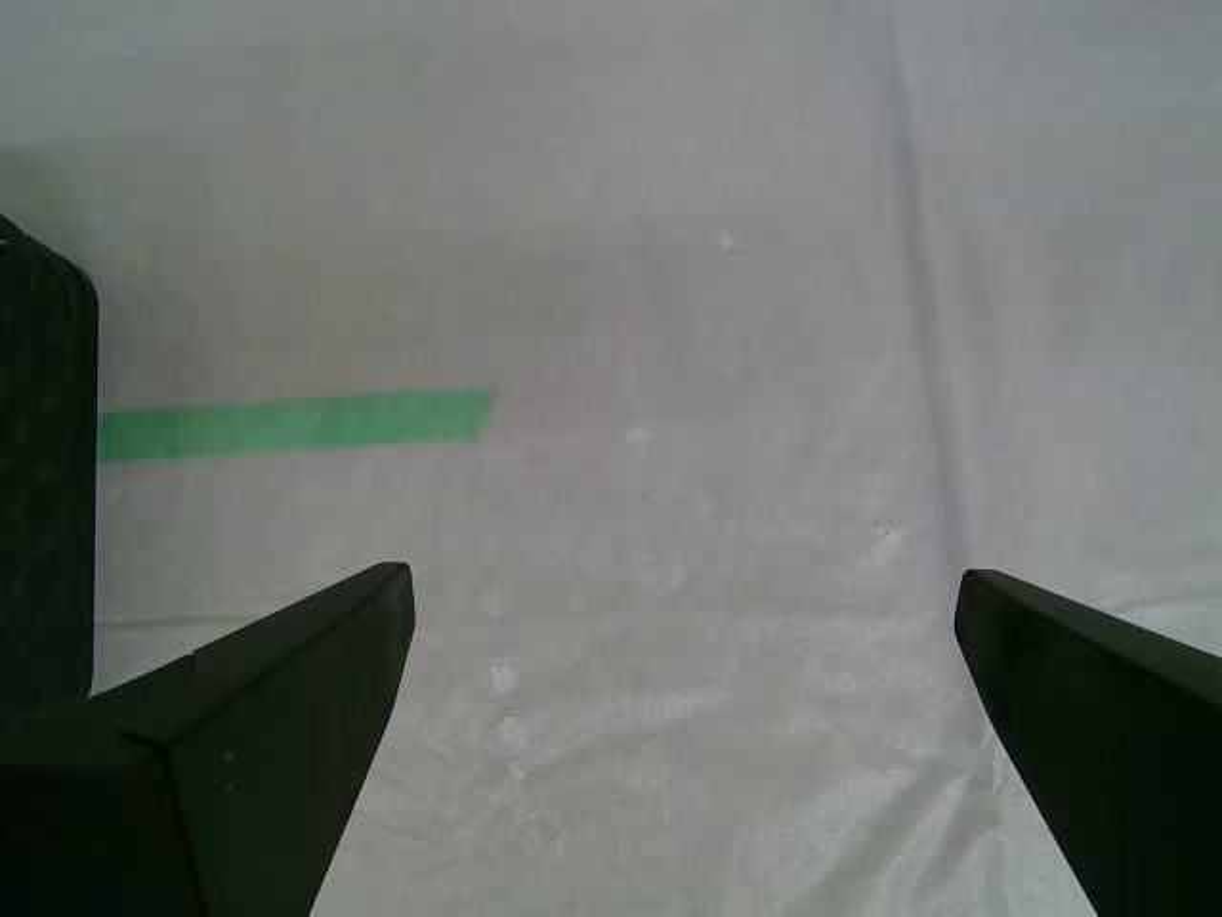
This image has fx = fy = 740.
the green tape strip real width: 19 millimetres
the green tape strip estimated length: 144 millimetres
